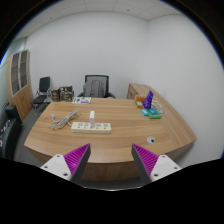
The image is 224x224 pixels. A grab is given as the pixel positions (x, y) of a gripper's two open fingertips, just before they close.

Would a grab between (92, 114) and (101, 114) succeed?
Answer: No

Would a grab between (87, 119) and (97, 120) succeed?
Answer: Yes

